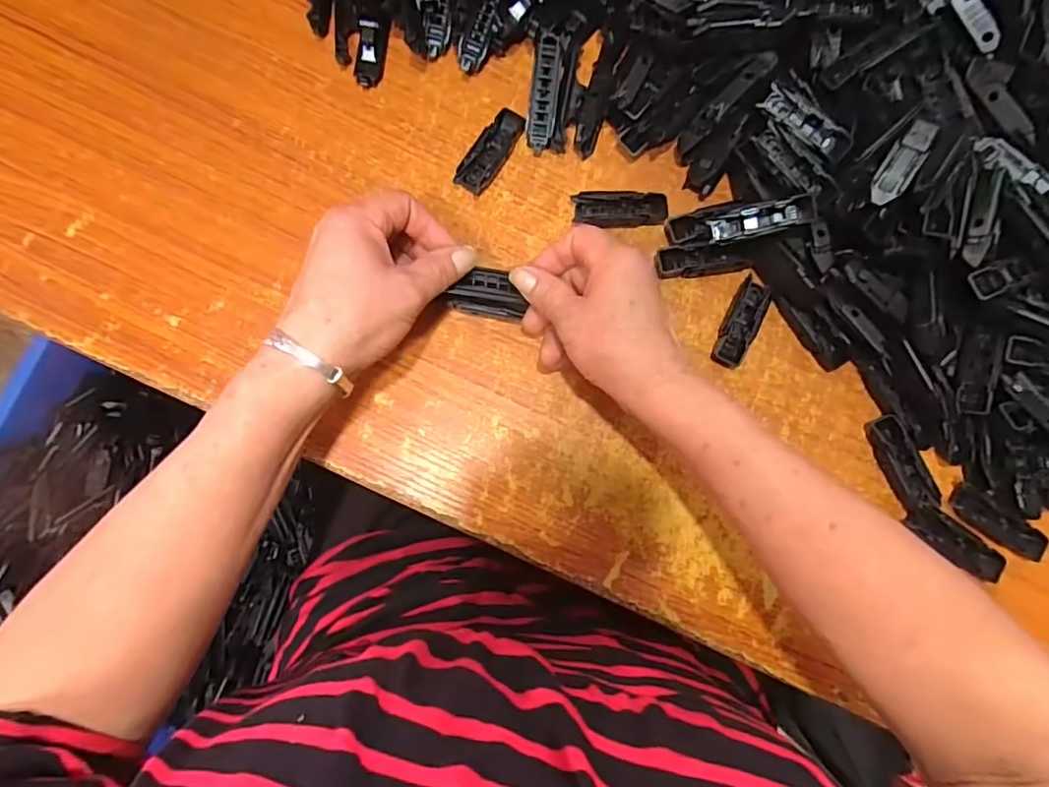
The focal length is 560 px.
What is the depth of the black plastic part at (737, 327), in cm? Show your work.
Edge pixels: (760, 283), (721, 366)
Physical size ≈ 6.4 cm
Apparent size = sqrt((760 - 721)^2 + (366 - 283)^2) = 92 px
Distance from the camera = focal length * physical size / apparent size = 560 * 6.4 / 92 = 39.0 cm
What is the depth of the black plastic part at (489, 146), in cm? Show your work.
Edge pixels: (517, 113), (464, 189)
Physical size ≈ 6.6 cm
Apparent size = sqrt((517 - 464)^2 + (189 - 113)^2) = 93 px
Distance from the camera = focal length * physical size / apparent size = 560 * 6.6 / 93 = 39.7 cm
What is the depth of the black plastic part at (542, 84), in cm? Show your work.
Edge pixels: (551, 32), (537, 154)
Physical size ≈ 8.7 cm
Apparent size = sqrt((551 - 537)^2 + (154 - 32)^2) = 123 px
Distance from the camera = focal length * physical size / apparent size = 560 * 8.7 / 123 = 39.6 cm
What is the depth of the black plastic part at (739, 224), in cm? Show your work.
Edge pixels: (665, 234), (814, 208)
Physical size ≈ 10.4 cm
Apparent size = sqrt((814 - 665)^2 + (234 - 208)^2) = 151 px
Distance from the camera = focal length * physical size / apparent size = 560 * 10.4 / 151 = 38.6 cm
